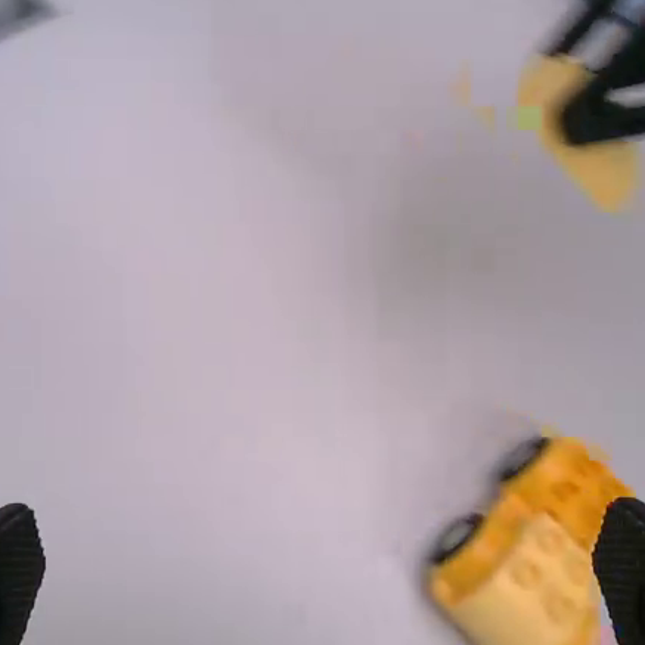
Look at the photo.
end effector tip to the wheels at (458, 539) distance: 15.6 centimetres
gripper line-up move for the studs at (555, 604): 8.4 centimetres right, 10.6 centimetres down
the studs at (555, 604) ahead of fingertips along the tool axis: 6.8 centimetres
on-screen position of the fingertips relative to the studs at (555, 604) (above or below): above
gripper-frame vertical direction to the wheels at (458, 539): down
